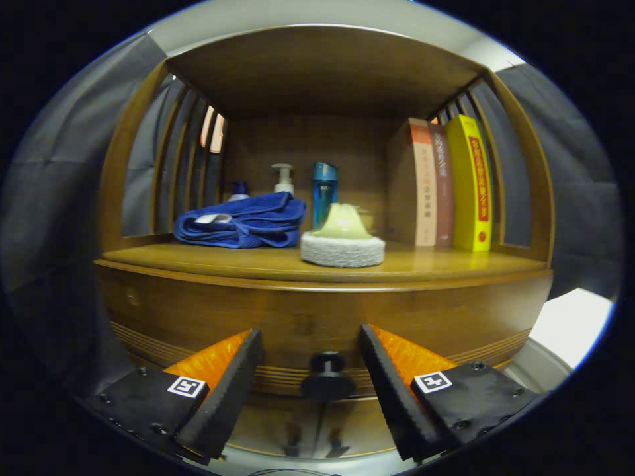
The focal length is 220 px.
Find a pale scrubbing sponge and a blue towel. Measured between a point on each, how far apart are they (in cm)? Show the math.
Pale scrubbing sponge: pixel (330, 252), depth ≈ 18.5 cm
Blue towel: pixel (268, 215), depth ≈ 29.1 cm
Difference across the image ≈ 9.0 cm
Depth difference = 29.1 - 18.5 = 10.6 cm
Distance = sqrt(difference across the image^2 + depth difference^2) = sqrt(9.0^2 + 10.6^2) = 13.9 cm
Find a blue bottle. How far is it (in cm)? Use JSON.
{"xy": [324, 186], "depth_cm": 45.4}
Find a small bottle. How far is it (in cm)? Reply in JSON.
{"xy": [239, 190], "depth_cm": 48.4}
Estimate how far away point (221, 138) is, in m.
0.483
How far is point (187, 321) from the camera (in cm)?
15.2
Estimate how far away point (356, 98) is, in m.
0.390
